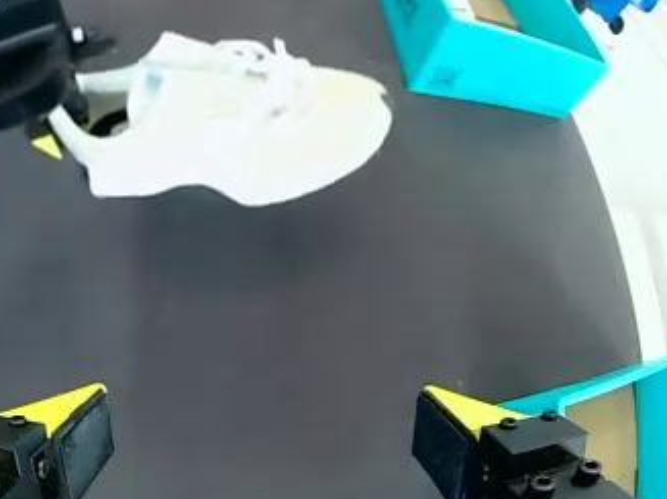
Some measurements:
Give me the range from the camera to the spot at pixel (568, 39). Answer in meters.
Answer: 0.581 m
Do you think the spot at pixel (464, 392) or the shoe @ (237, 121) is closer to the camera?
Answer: The shoe @ (237, 121)
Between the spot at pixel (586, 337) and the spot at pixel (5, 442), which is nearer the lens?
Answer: The spot at pixel (5, 442)
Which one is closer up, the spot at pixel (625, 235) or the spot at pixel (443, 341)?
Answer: The spot at pixel (443, 341)
